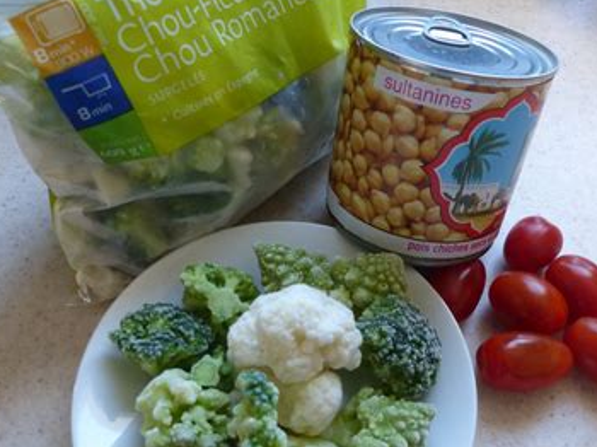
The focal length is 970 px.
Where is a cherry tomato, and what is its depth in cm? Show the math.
Pixel: (522, 362)
Edges: (478, 362), (572, 360)
Apparent size = √((572 - 478)² + (362 - 360)²) = 94 px
True size ≈ 4.0 cm
Distance from the camera = focal length · true size / apparent size = 970 · 4.0 / 94 = 41.3 cm
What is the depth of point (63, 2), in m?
0.37
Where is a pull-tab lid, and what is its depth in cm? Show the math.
Pixel: (456, 45)
Edges: (352, 21), (556, 67)
Apparent size = √((556 - 352)² + (67 - 21)²) = 209 px
True size ≈ 8.9 cm
Distance from the camera = focal length · true size / apparent size = 970 · 8.9 / 209 = 41.3 cm
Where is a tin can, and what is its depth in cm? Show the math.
Pixel: (434, 132)
Edges: (403, 255), (461, 16)
Apparent size = √((461 - 403)² + (255 - 16)²) = 246 px
True size ≈ 10.3 cm
Distance from the camera = focal length · true size / apparent size = 970 · 10.3 / 246 = 40.6 cm
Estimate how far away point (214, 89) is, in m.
0.41
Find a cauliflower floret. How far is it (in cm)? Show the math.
Pixel: (295, 335)
Edges: (229, 335), (359, 333)
Apparent size = √((359 - 229)² + (335 - 333)²) = 130 px
True size ≈ 5.0 cm
Distance from the camera = focal length · true size / apparent size = 970 · 5.0 / 130 = 37.3 cm
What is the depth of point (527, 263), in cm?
46.4
